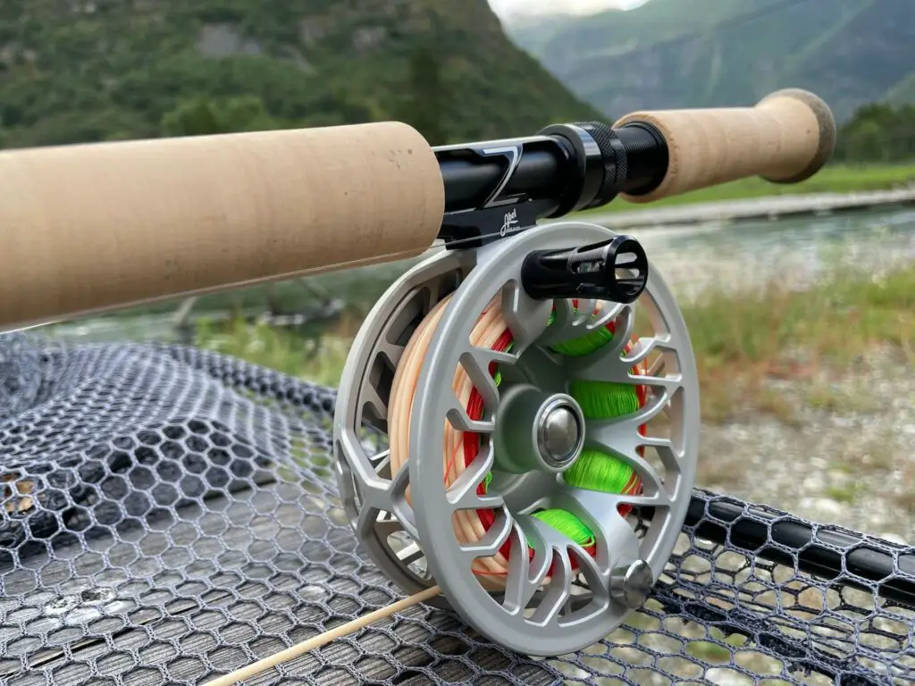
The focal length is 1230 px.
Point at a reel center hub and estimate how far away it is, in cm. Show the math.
Pixel: (538, 430)
Endpoints: (496, 442), (583, 420)
Size in the image = √((583 − 496)² + (442 − 420)²) = 90 px
Real size ≈ 2.3 cm
Distance = focal length × real size ÷ size in the image = 1230 × 2.3 ÷ 90 = 31.4 cm
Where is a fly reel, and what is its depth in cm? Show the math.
Pixel: (524, 434)
Endpoints: (513, 647), (532, 230)
Size in the image = √((532 − 513)² + (647 − 230)²) = 417 px
Real size ≈ 10.6 cm
Distance = focal length × real size ÷ size in the image = 1230 × 10.6 ÷ 417 = 31.3 cm
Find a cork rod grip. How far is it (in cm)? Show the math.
Pixel: (740, 142)
Endpoints: (621, 195), (834, 129)
Size in the image = √((834 − 621)² + (195 − 129)²) = 223 px
Real size ≈ 6.6 cm
Distance = focal length × real size ÷ size in the image = 1230 × 6.6 ÷ 223 = 36.4 cm
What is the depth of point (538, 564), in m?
0.302
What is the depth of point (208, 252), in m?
0.252
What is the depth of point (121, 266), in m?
0.243
